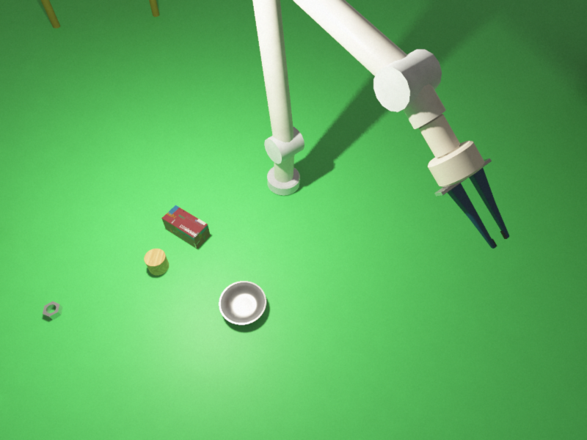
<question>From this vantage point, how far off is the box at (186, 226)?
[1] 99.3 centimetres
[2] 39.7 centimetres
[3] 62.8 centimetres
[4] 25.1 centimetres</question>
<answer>1</answer>
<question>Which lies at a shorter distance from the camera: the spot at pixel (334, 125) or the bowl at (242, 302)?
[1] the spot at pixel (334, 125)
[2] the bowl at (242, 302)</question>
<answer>2</answer>
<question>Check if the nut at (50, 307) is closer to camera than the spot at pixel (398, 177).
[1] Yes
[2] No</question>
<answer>1</answer>
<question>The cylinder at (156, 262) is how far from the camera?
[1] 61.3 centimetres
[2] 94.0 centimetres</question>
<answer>2</answer>
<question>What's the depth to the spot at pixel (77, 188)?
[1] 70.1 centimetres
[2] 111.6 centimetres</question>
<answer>2</answer>
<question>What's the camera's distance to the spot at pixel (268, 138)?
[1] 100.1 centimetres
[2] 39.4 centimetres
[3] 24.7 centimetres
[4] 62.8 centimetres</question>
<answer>1</answer>
